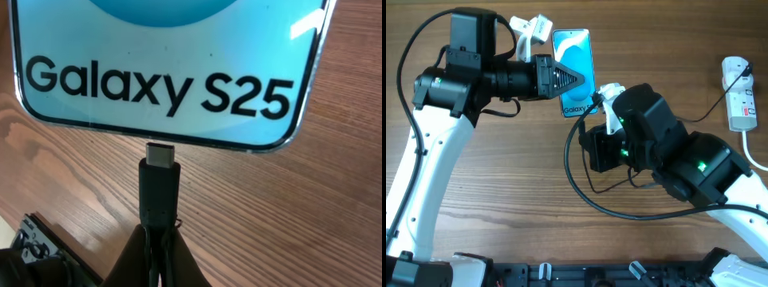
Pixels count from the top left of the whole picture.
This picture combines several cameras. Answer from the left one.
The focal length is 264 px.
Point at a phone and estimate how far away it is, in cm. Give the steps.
Location: (168, 59)
Edge pixels: (14, 73), (315, 73)
Size in pixels = 315 − 14 = 301 px
Physical size ≈ 6.9 cm
Depth = focal length × physical size ÷ size in pixels = 264 × 6.9 ÷ 301 = 6.1 cm
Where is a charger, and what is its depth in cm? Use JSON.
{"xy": [159, 185], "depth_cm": 8.5}
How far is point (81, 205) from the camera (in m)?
0.47
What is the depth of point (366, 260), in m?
0.27
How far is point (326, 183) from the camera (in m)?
0.30
